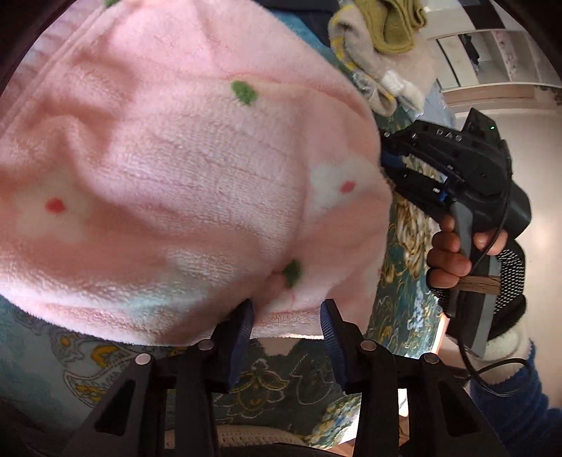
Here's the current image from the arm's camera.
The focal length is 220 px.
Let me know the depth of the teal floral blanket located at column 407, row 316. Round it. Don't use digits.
Thirty-nine centimetres
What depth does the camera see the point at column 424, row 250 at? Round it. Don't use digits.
Forty-one centimetres
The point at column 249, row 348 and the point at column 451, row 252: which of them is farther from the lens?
The point at column 249, row 348
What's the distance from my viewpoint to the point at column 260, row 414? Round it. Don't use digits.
Twenty centimetres
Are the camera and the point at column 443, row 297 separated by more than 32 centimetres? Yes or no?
No
